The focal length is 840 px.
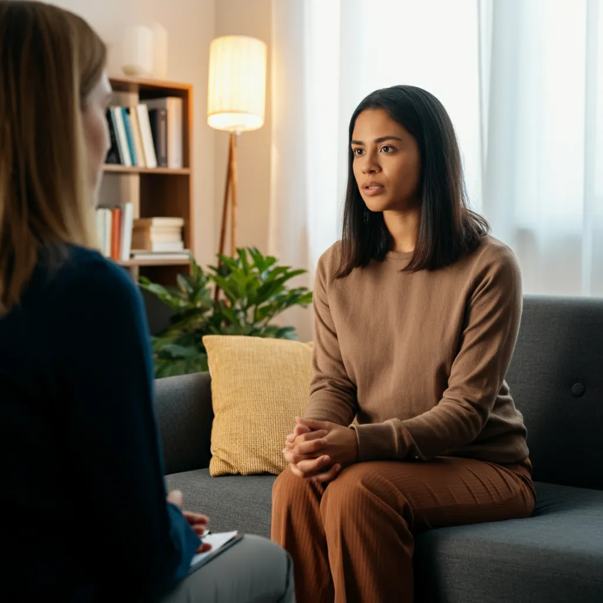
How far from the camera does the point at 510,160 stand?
2.60 m

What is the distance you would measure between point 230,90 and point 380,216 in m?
1.51

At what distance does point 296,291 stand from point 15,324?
2457mm

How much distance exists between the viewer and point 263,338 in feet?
7.61

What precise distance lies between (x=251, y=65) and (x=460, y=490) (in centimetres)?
214

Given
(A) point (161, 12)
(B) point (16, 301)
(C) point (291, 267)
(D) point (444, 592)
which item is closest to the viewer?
(B) point (16, 301)

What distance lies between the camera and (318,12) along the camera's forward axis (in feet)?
10.7

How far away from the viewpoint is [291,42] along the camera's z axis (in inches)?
133

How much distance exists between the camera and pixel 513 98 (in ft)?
8.46

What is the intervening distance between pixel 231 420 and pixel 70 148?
136cm

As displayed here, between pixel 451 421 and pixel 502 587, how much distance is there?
0.31 meters

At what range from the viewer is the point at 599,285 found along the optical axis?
7.88 feet

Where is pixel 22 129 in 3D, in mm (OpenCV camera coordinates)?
(-281, -173, 846)

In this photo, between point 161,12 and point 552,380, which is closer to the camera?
point 552,380

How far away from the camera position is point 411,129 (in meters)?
1.79

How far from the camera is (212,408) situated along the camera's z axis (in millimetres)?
2264

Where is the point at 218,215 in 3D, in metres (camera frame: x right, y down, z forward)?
(-0.39, -0.41, 3.98)

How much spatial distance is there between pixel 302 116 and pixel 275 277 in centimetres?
74

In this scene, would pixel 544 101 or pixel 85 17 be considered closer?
pixel 544 101

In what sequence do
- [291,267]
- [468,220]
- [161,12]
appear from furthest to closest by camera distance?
[161,12] > [291,267] > [468,220]

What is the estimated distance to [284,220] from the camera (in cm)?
341

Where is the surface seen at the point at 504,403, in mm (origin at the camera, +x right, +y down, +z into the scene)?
(428, 214, 1772)

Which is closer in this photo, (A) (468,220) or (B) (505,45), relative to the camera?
(A) (468,220)
